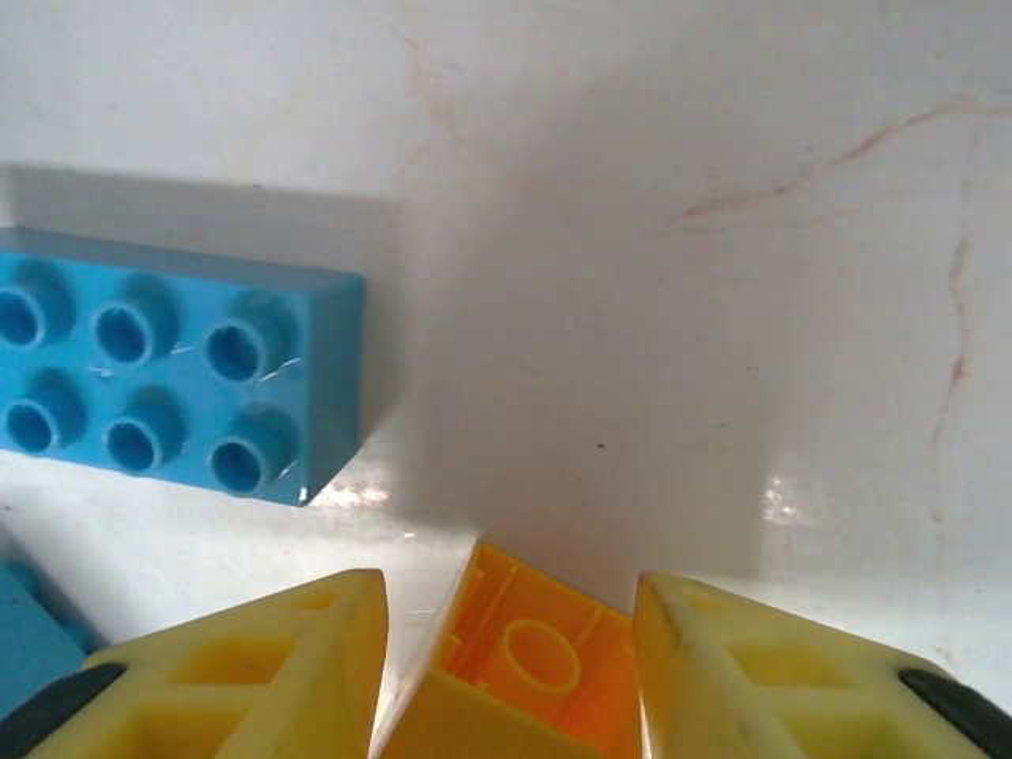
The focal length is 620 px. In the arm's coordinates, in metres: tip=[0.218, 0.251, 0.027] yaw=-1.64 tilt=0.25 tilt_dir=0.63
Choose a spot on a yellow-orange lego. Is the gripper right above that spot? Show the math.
Yellow-orange lego: pixel (530, 680)
Where the gripper would land: (511, 601)
Error right in the picture ≈ 0.005 m
Error up in the picture ≈ -0.001 m
Picture right, in the arm's axes = (cos(yaw), sin(yaw)) = (cos(-1.64), sin(-1.64)) = (-0.069, -0.998)
Picture up, in the arm's axes = (-sin(yaw), cos(yaw)) = (0.998, -0.069)
Move = error right * picture right + error up * picture up = 0.005 * (-0.069, -0.998) + (-0.001) * (0.998, -0.069) = (-0.001, -0.005) m
Target = tip + move = (0.218, 0.251) + (-0.001, -0.005) = (0.217, 0.246) m
Length of the move = sqrt((-0.001)^2 + (-0.005)^2) = 0.005 m
Lined up (within 0.02 m)? 0.005 < 0.02, so yes
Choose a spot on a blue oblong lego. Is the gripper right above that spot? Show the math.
Blue oblong lego: pixel (168, 372)
Where the gripper would land: (511, 601)
Error right in the picture ≈ -0.048 m
Error up in the picture ≈ 0.036 m
Picture right, in the arm's axes = (cos(yaw), sin(yaw)) = (cos(-1.64), sin(-1.64)) = (-0.069, -0.998)
Picture up, in the arm's axes = (-sin(yaw), cos(yaw)) = (0.998, -0.069)
Move = error right * picture right + error up * picture up = -0.048 * (-0.069, -0.998) + 0.036 * (0.998, -0.069) = (0.039, 0.045) m
Target = tip + move = (0.218, 0.251) + (0.039, 0.045) = (0.257, 0.296) m
Length of the move = sqrt(0.039^2 + 0.045^2) = 0.060 m
Lined up (within 0.02 m)? 0.060 >= 0.02, so no
